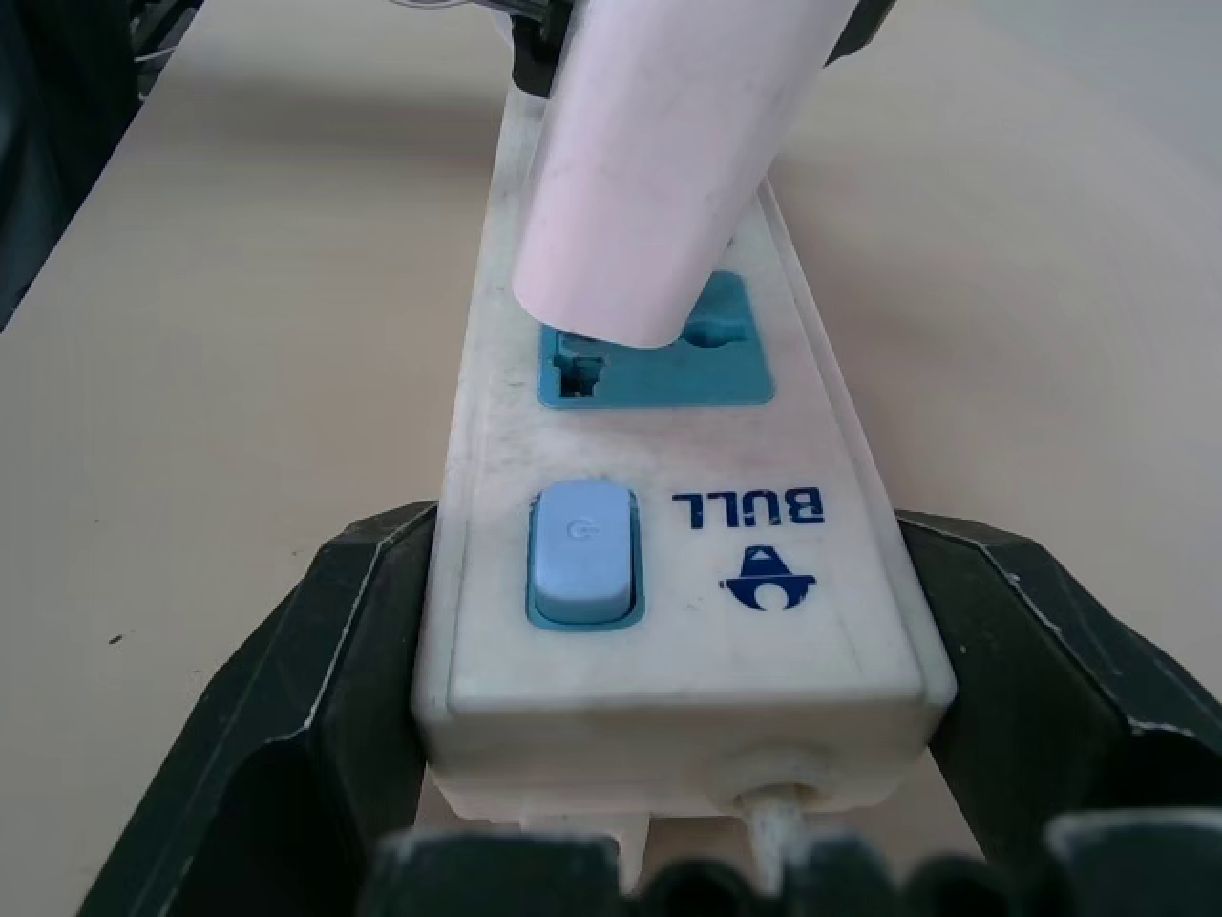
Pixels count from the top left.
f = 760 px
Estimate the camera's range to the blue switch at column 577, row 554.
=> The blue switch at column 577, row 554 sits about 0.080 meters away.
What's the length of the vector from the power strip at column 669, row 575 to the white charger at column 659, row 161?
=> Just about 0.044 meters.
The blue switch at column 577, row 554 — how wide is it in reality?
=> 0.012 meters or so.
